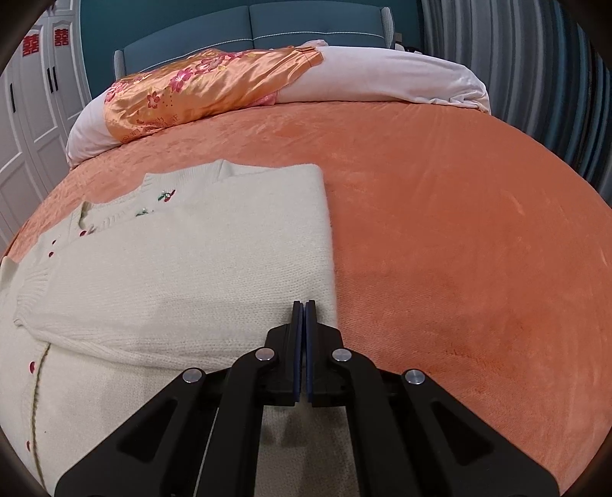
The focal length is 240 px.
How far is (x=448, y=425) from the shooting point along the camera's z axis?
4.6 cm

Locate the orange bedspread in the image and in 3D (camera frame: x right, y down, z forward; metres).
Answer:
[440, 213], at (0.116, -0.030, 0.180)

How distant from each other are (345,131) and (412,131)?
123mm

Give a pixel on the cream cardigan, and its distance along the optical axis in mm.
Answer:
[183,268], 139 mm

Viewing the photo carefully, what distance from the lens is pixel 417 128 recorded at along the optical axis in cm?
36.5

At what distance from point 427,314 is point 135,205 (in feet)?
0.970

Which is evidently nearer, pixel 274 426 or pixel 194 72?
pixel 274 426

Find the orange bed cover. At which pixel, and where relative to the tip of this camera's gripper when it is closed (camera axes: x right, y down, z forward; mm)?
(459, 249), offset (113, -36, 20)

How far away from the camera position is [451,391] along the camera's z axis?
0.083 metres

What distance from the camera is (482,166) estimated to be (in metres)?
0.254

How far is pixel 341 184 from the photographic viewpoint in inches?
8.66

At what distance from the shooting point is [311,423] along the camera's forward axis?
3.32 inches

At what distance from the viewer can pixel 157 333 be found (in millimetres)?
109

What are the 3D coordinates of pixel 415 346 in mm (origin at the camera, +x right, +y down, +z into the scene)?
(56, 50, 105)

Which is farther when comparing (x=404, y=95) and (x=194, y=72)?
(x=404, y=95)

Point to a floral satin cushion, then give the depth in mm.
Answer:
(198,88), 496 mm

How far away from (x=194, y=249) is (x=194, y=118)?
62.0cm

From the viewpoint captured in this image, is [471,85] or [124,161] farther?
[471,85]

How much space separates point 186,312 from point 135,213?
163 mm

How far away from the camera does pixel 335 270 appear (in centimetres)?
14.6

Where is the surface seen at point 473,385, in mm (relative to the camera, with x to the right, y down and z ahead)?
(85, 69, 82)

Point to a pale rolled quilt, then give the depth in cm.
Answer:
(402, 77), 52.3 cm
